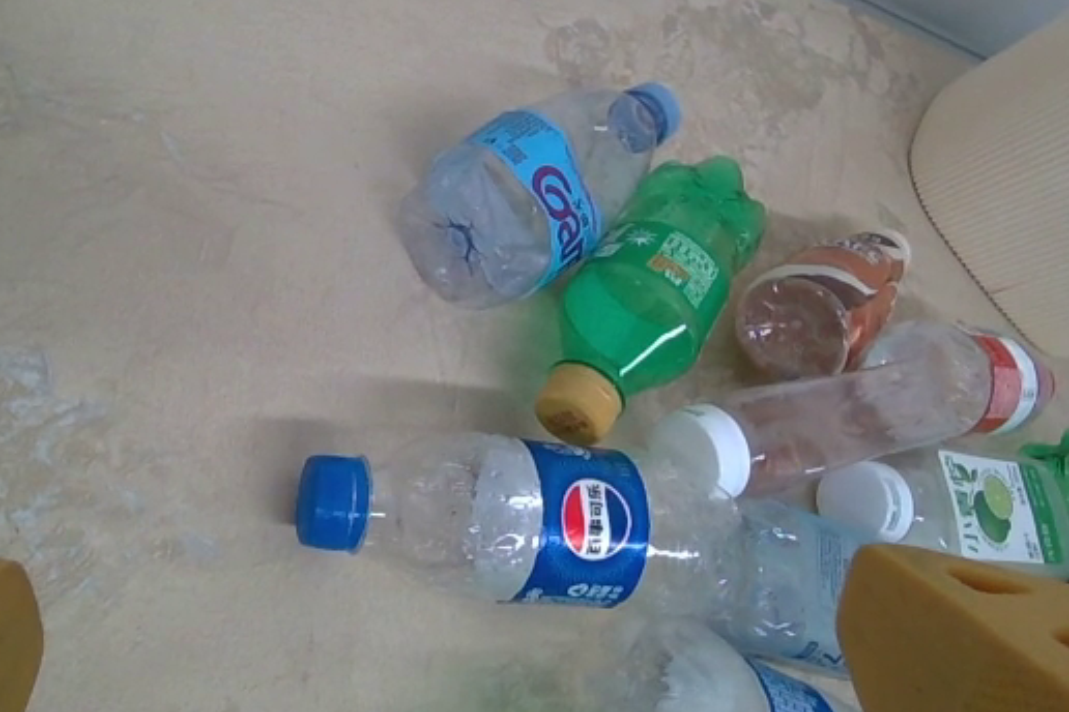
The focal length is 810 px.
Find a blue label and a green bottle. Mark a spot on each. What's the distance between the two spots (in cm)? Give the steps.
Blue label: at (589, 564), depth ~ 26.6 cm
Green bottle: at (641, 307), depth ~ 32.1 cm
Gap in the image plane ~ 8.9 cm
Depth gap = 32.1 - 26.6 = 5.5 cm
Total distance = sqrt(gap in the image plane**2 + depth gap**2) = sqrt(8.9**2 + 5.5**2) = 10.5 cm
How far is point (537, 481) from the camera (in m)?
0.267
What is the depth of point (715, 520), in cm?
28.8
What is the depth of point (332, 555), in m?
0.280
